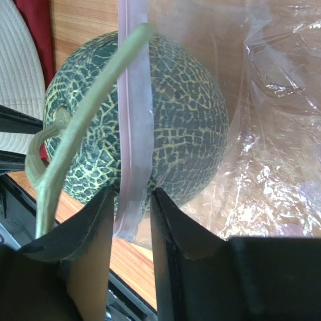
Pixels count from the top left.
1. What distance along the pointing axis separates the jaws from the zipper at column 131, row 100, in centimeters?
It's 1.2 cm.
